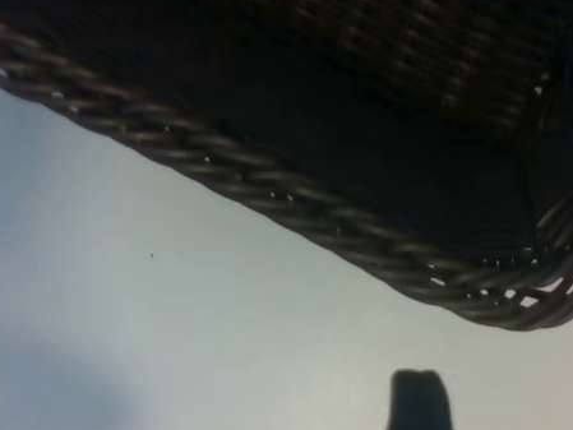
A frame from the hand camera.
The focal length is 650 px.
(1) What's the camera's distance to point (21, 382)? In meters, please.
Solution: Estimated at 0.346 m.
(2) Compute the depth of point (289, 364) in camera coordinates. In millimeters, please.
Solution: The camera is 314 mm from point (289, 364).
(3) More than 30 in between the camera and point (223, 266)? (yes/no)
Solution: No
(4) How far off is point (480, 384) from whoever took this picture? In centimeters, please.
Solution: 29.4 cm, roughly.
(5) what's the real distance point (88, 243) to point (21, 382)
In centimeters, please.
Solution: About 8.1 cm apart.
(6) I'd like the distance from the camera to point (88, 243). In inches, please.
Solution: Roughly 13.3 in from the viewpoint.
